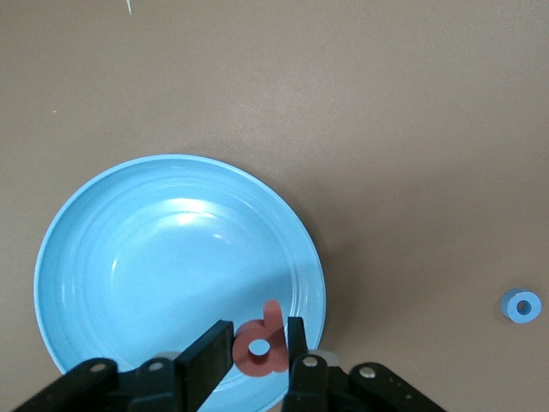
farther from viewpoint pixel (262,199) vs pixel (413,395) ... Pixel (262,199).
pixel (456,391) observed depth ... 26 centimeters.
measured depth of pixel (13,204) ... 24 centimeters.
